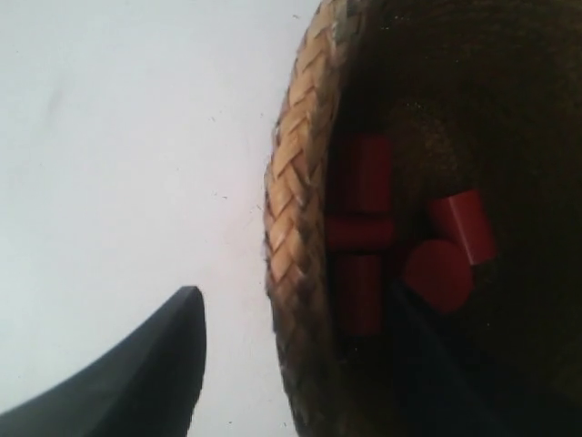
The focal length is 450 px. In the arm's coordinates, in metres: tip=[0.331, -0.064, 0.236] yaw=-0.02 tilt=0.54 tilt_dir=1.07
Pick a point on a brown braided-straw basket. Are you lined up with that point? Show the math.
Brown braided-straw basket: at (296, 182)
Spot straight below the gripper: (295, 317)
Error right in the picture ≈ -0.004 m
Error up in the picture ≈ 0.034 m
Picture right, in the arm's axes = (cos(yaw), sin(yaw)) = (cos(-0.02), sin(-0.02)) = (1.000, -0.020)
Picture up, in the arm's axes = (-sin(yaw), cos(yaw)) = (0.020, 1.000)
Move = error right × picture right + error up × picture up = -0.004 × (1.000, -0.020) + 0.034 × (0.020, 1.000) = (-0.003, 0.034) m
Target = tip + move = (0.331, -0.064) + (-0.003, 0.034) = (0.328, -0.030) m
Distance to move = √((-0.003)² + 0.034²) = 0.034 m
Lined up (within 0.02 m)? 0.034 ≥ 0.02, so no
